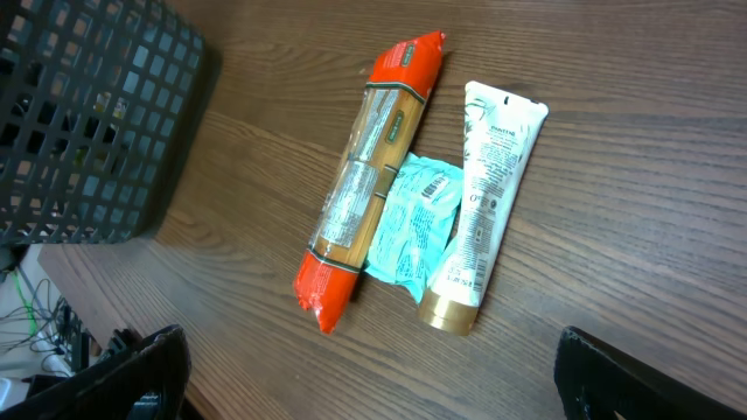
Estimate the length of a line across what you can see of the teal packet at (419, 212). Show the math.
Real size ~ 12.3 cm
Edges: (395, 283), (437, 161)
Size in pixels = sqrt((437 - 395)**2 + (283 - 161)**2) = 129 px
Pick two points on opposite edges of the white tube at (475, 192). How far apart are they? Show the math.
Real size ~ 20.3 cm
Edges: (433, 324), (508, 94)
Size in pixels = sqrt((508 - 433)**2 + (324 - 94)**2) = 242 px
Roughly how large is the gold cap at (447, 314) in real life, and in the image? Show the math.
Real size ~ 4.3 cm
Edges: (420, 304), (472, 323)
Size in pixels = sqrt((472 - 420)**2 + (323 - 304)**2) = 55 px
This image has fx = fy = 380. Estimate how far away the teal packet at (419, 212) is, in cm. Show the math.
Distance = focal length * real size / size in pixels = 380 * 12.3 / 129 = 36.2 cm
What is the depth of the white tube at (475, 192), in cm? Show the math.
Distance = focal length * real size / size in pixels = 380 * 20.3 / 242 = 31.9 cm
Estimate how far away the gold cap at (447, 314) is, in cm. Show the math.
Distance = focal length * real size / size in pixels = 380 * 4.3 / 55 = 29.7 cm
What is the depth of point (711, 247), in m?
0.262
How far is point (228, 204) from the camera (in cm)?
52.7
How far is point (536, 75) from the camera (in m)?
0.349
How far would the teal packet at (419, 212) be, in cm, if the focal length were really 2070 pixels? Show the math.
Distance = focal length * real size / size in pixels = 2070 * 12.3 / 129 = 197.4 cm
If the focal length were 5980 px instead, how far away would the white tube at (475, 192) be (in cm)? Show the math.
Distance = focal length * real size / size in pixels = 5980 * 20.3 / 242 = 501.6 cm
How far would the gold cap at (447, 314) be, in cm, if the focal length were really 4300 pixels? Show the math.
Distance = focal length * real size / size in pixels = 4300 * 4.3 / 55 = 336.2 cm
